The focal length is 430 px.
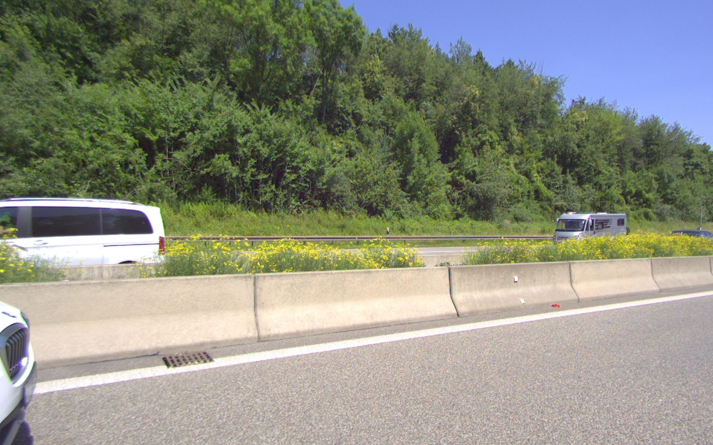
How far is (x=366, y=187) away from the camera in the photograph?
39.4 metres

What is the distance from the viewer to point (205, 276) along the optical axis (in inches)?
210

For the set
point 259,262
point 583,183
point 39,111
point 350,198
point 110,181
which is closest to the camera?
point 259,262

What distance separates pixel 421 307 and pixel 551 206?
5475 centimetres

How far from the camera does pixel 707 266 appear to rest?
13217 millimetres

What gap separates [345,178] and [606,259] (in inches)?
1147

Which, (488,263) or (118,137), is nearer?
(488,263)

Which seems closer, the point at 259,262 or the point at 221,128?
the point at 259,262

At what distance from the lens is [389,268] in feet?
22.5

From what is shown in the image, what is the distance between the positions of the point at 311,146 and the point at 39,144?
20434mm

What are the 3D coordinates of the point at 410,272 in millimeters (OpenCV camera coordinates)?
(894, 789, 7132)

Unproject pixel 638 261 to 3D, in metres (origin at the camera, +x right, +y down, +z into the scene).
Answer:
(7.15, 0.95, 11.07)

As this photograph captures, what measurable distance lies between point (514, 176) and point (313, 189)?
28.2m

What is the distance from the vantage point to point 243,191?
3252cm

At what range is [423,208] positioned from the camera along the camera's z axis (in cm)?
4294

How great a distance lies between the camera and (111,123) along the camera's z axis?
28.1m

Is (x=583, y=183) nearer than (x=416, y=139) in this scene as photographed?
No

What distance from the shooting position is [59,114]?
26653 mm

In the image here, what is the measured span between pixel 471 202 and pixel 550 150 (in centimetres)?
2704

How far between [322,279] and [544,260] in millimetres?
5252

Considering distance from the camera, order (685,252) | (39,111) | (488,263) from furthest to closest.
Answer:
(39,111)
(685,252)
(488,263)

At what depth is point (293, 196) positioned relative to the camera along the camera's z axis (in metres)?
35.7

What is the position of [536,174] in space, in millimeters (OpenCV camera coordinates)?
(23097, -5917, 55925)
